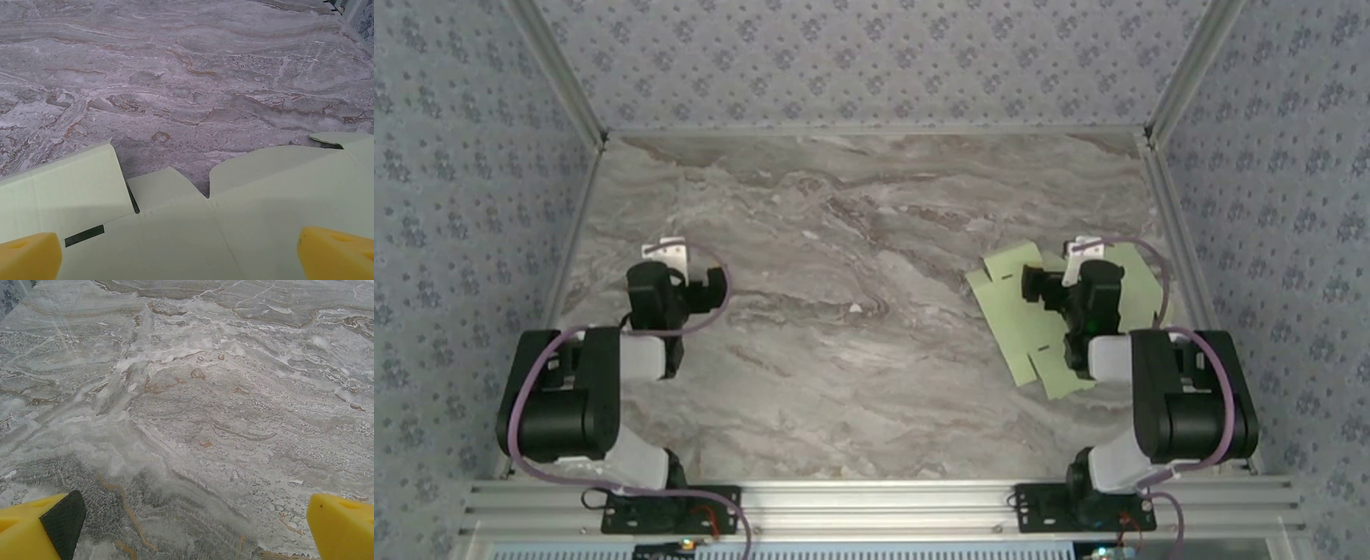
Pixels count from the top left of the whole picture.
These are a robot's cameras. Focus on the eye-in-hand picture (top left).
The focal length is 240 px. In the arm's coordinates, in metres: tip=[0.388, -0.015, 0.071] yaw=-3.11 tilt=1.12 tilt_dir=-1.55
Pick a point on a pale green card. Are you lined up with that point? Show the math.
Pale green card: pixel (225, 236)
Going straight down, the gripper lands at: (178, 263)
Error right in the image ≈ 0.025 m
Error up in the image ≈ 0.014 m
Image right, in the arm's axes = (cos(yaw), sin(yaw)) = (cos(-3.11), sin(-3.11)) = (-1.000, -0.032)
Image up, in the arm's axes = (-sin(yaw), cos(yaw)) = (0.032, -1.000)
Move = error right × image right + error up × image up = 0.025 × (-1.000, -0.032) + 0.014 × (0.032, -1.000) = (-0.025, -0.015) m
Target = tip + move = (0.388, -0.015) + (-0.025, -0.015) = (0.363, -0.030) m
Length of the move = √((-0.025)² + (-0.015)²) = 0.029 m
Lined up (within 0.02 m)? 0.029 ≥ 0.02, so no
